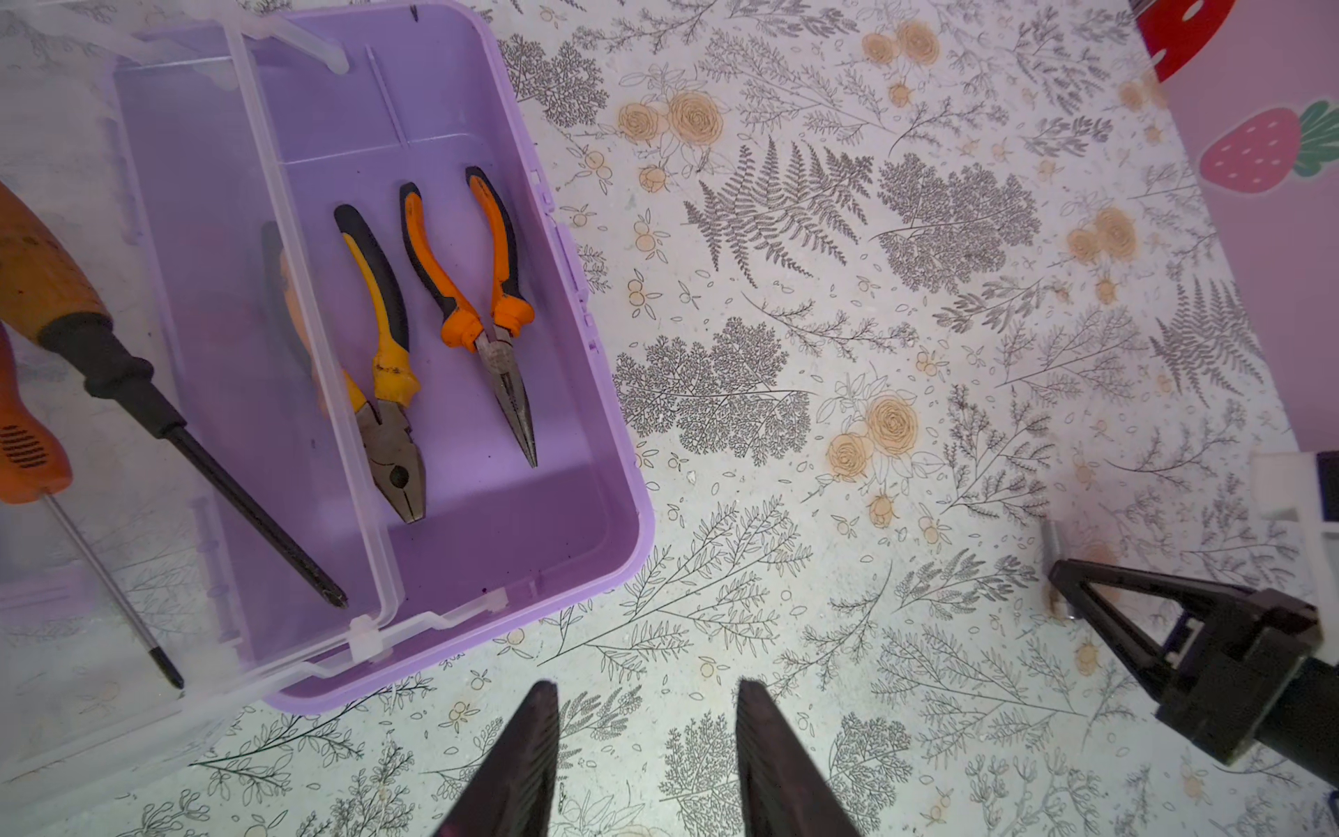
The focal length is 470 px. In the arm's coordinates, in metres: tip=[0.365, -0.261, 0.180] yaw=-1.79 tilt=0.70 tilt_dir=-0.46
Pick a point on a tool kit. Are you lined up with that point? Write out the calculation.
Tool kit: pixel (552, 521)
Where the gripper would land if it went straight down: (584, 608)
Gap right in the image: about -0.018 m
Gap up in the image: about 0.044 m
Image right, in the arm's axes = (cos(yaw), sin(yaw)) = (cos(-1.79), sin(-1.79)) = (-0.217, -0.976)
Image up, in the arm's axes = (-sin(yaw), cos(yaw)) = (0.976, -0.217)
Move = gap right * image right + gap up * image up = -0.018 * (-0.217, -0.976) + 0.044 * (0.976, -0.217) = (0.047, 0.008) m
New position = tip + move = (0.365, -0.261) + (0.047, 0.008) = (0.412, -0.253) m
Length of the move = sqrt(0.047^2 + 0.008^2) = 0.048 m
Lined up (within 0.02 m)? 0.048 >= 0.02, so no
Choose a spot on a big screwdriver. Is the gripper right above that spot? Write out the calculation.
Big screwdriver: pixel (130, 385)
Where the gripper would land if it went straight down: (584, 608)
Gap right in the image: about -0.162 m
Gap up in the image: about 0.083 m
Image right, in the arm's axes = (cos(yaw), sin(yaw)) = (cos(-1.79), sin(-1.79)) = (-0.217, -0.976)
Image up, in the arm's axes = (-sin(yaw), cos(yaw)) = (0.976, -0.217)
Move = gap right * image right + gap up * image up = -0.162 * (-0.217, -0.976) + 0.083 * (0.976, -0.217) = (0.116, 0.140) m
New position = tip + move = (0.365, -0.261) + (0.116, 0.140) = (0.481, -0.121) m
Length of the move = sqrt(0.116^2 + 0.140^2) = 0.182 m
Lined up (within 0.02 m)? 0.182 >= 0.02, so no
